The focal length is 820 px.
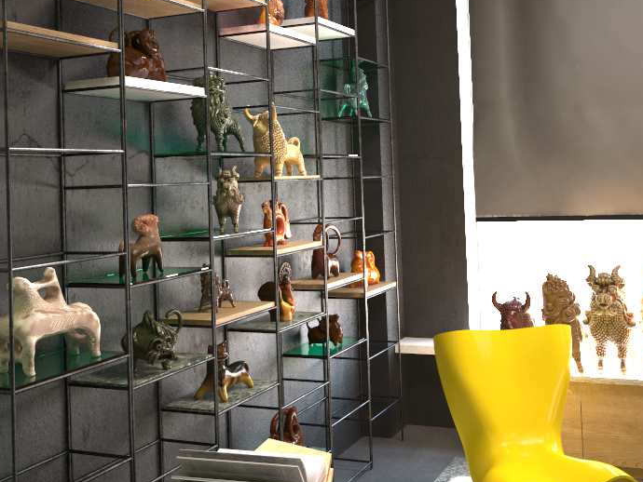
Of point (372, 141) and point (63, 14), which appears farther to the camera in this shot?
point (372, 141)

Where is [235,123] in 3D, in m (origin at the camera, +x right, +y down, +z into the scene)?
(-0.37, -0.50, 3.50)

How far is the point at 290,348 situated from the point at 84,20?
2.09 meters

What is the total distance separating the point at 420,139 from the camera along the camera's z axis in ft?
17.2

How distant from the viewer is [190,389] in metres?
3.61

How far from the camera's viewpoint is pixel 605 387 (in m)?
4.30

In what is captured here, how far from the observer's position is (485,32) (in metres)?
5.00

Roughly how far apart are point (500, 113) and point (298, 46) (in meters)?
1.55

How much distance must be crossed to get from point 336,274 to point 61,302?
201cm

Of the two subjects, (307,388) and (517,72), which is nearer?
(307,388)

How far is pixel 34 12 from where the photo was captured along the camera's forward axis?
276 centimetres

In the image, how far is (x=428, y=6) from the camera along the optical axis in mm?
5152

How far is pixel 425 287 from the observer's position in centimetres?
533

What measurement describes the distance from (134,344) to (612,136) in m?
3.10

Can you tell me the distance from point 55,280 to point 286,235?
156 cm

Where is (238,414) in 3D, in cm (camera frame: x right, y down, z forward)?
(-38, 79, 395)

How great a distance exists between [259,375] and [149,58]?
176cm

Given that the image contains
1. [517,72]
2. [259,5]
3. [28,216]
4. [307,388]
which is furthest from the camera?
[517,72]

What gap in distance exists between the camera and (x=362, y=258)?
460 centimetres

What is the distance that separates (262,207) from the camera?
3876mm

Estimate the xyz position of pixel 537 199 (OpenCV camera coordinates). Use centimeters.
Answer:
(132, -25, 497)

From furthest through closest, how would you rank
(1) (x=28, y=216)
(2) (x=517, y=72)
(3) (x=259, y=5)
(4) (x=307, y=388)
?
(2) (x=517, y=72) > (4) (x=307, y=388) > (3) (x=259, y=5) > (1) (x=28, y=216)

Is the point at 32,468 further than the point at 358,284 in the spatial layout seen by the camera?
No
